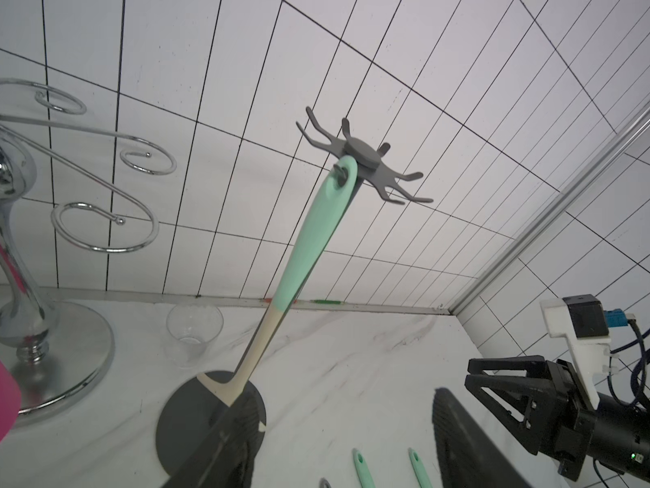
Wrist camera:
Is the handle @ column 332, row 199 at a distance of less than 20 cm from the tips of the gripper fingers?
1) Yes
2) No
1
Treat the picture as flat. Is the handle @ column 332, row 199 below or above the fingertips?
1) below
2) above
2
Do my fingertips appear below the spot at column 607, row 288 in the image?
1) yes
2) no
1
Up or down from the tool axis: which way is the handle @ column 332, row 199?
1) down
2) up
2
